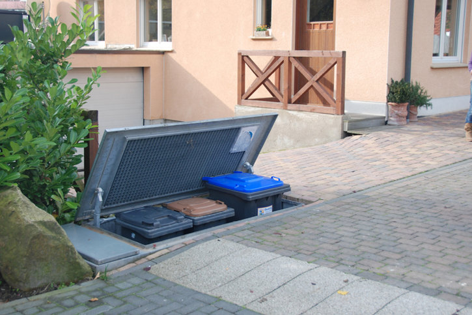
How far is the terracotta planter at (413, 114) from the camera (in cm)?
1137.5
